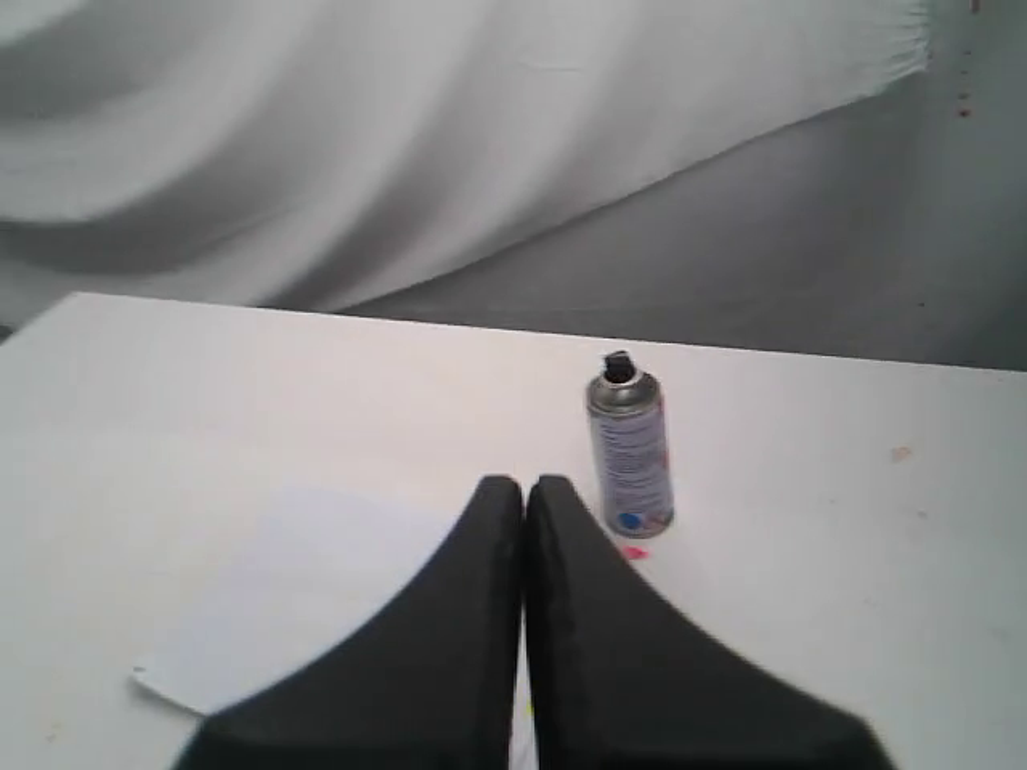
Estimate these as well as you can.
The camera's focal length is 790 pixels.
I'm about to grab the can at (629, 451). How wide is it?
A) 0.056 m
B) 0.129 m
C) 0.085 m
A)
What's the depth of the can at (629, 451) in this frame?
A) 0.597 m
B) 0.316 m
A)
